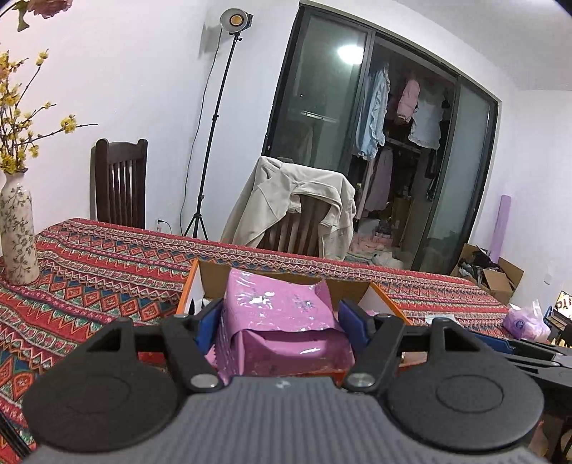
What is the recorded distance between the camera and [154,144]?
45.41 inches

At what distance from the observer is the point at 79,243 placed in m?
0.486

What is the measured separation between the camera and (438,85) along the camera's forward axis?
2.261 m

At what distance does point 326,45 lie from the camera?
5.702 feet

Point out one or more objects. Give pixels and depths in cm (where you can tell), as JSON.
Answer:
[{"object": "open cardboard box", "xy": [210, 274], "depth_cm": 43.5}, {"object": "beige jacket", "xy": [296, 200], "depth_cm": 124.2}, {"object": "flowered vase", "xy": [16, 228]}, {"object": "pink foil snack pack", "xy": [282, 314], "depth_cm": 12.9}, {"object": "pale pink bag", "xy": [525, 321]}, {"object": "light stand", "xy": [210, 142], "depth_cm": 166.3}]

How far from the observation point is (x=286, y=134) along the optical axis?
199.0 cm

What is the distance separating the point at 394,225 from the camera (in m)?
3.922

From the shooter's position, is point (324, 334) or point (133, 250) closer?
point (324, 334)

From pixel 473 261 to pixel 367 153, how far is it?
1631 mm

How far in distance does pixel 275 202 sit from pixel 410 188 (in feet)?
11.213

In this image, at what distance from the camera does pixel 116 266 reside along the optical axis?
0.453m

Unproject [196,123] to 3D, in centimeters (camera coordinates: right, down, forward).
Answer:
(-57.5, -75.3, 158.2)

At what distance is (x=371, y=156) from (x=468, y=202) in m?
1.180

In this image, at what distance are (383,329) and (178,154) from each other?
170.0 centimetres

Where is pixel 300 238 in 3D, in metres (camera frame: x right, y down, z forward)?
(0.085, 0.002, 1.320)

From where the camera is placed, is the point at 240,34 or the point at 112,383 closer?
the point at 112,383

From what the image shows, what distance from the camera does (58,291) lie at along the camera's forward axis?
1.037 feet

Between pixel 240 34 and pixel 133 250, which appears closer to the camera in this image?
pixel 133 250
